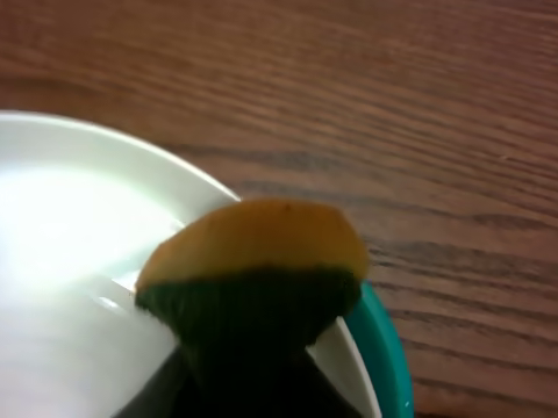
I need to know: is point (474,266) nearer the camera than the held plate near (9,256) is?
No
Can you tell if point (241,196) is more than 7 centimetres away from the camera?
Yes
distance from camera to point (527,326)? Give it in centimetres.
12.9 centimetres or so.
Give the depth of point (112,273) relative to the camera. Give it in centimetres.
Its depth is about 9.9 centimetres.
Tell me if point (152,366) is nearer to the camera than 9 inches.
Yes
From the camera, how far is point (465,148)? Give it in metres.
The depth is 0.142 metres.
